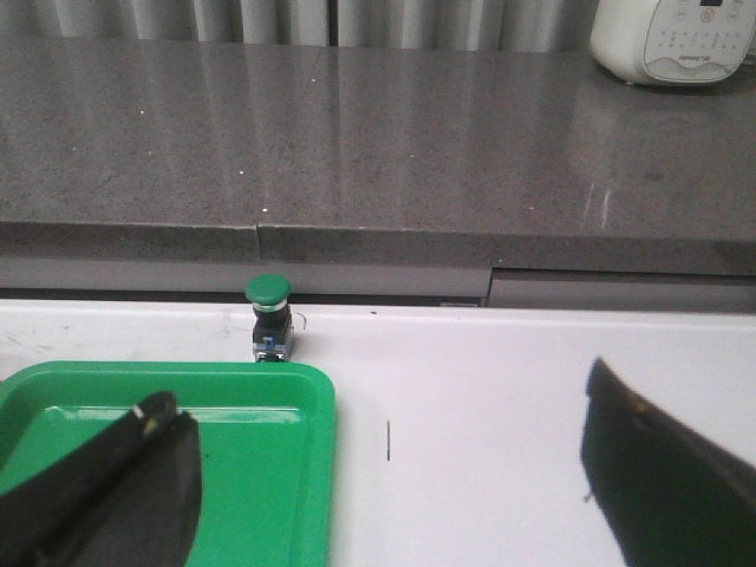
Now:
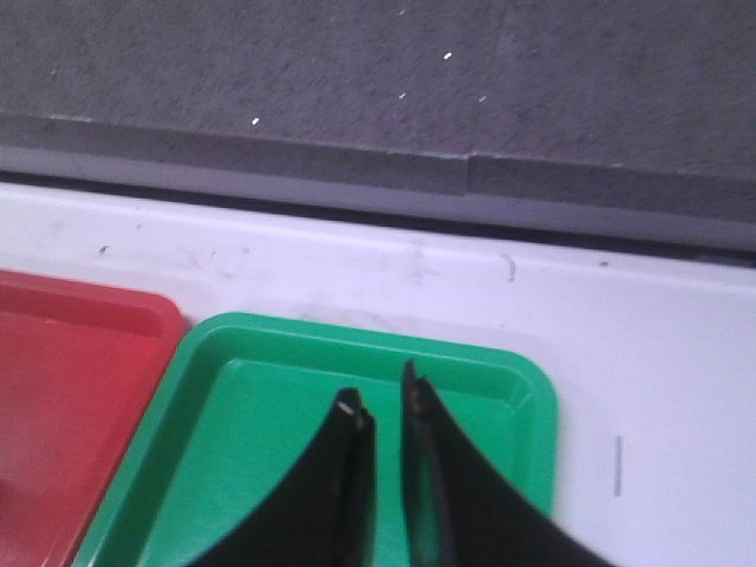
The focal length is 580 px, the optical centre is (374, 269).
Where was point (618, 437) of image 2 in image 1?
[388, 421]
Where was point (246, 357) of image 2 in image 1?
[61, 403]
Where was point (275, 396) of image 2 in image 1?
[89, 432]
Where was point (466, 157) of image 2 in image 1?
[254, 228]
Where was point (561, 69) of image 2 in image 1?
[325, 178]
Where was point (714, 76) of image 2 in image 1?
[425, 179]
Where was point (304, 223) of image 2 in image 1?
[122, 305]
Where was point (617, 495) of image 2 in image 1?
[388, 460]
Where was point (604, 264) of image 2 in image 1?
[373, 312]
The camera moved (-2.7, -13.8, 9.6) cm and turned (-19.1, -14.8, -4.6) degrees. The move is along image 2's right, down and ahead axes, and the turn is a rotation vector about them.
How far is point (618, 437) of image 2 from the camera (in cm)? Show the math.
In image 1: (388, 421)
Lens distortion: small
Corrected for the turn = (388, 421) rotated by (19.1, 14.8, 4.6) degrees = (536, 232)
Parallax in y = 232 − 437 = -205 px
Pixels from centre = 232 − 269 = -37 px
Depth = (focal length × move down − pixels from centre × move ahead) / parallax = (580 × (-13.8) − (-37) × 9.6) / (-205) = (-8004 − (-355.2)) / (-205) = -7648.8 / (-205) = 37.3 cm
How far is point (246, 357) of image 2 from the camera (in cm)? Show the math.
In image 1: (61, 403)
Lens distortion: small
Corrected for the turn = (61, 403) rotated by (19.1, 14.8, 4.6) degrees = (237, 186)
Parallax in y = 186 − 357 = -171 px
Pixels from centre = 186 − 269 = -83 px
Depth = (focal length × move down − pixels from centre × move ahead) / parallax = (580 × (-13.8) − (-83) × 9.6) / (-171) = (-8004 − (-796.8)) / (-171) = -7207.2 / (-171) = 42.1 cm
